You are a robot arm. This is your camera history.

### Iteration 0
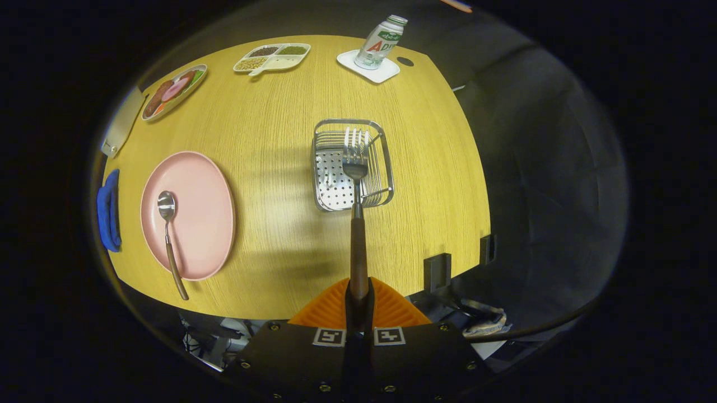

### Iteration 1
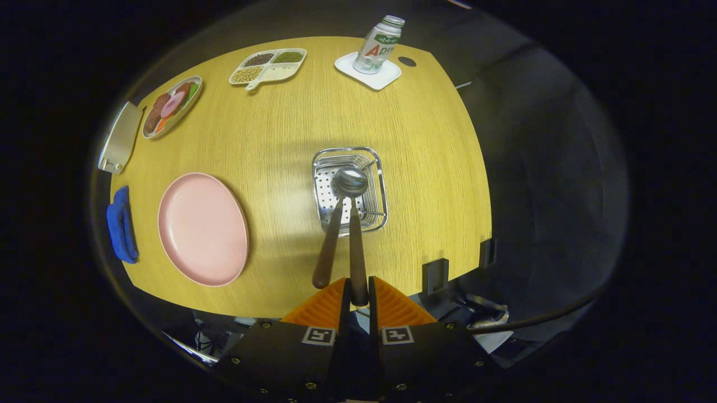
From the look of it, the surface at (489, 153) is 23.3 in from the camera.
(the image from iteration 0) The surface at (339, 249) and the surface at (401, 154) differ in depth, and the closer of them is the surface at (339, 249).
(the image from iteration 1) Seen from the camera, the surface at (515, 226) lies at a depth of 22.3 in.
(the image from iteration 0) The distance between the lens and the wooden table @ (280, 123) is 9.9 in.
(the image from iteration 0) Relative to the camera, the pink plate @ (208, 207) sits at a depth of 7.8 in.
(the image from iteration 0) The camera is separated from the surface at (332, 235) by 10.5 in.
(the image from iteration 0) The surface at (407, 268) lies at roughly 12.0 in from the camera.
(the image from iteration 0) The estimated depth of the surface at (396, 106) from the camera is 13.2 in.
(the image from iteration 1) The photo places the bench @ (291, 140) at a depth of 10.9 in.
